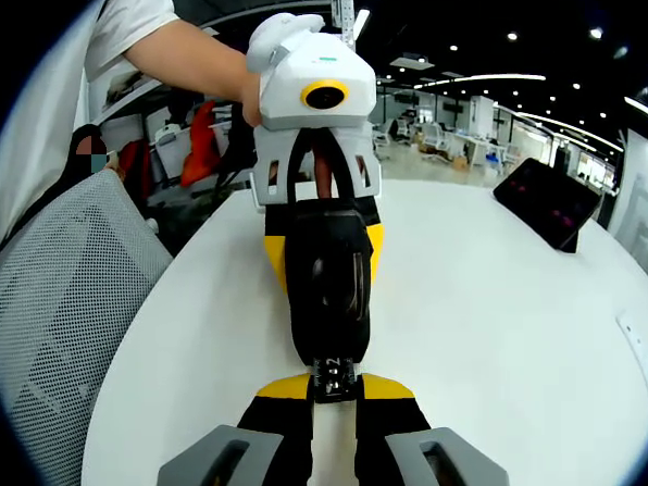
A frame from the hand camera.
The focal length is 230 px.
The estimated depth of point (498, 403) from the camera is 0.088 m.
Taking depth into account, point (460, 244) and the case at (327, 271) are 0.216 m apart.
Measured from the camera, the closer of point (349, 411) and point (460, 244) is point (349, 411).
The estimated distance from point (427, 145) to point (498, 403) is 4.998 m.
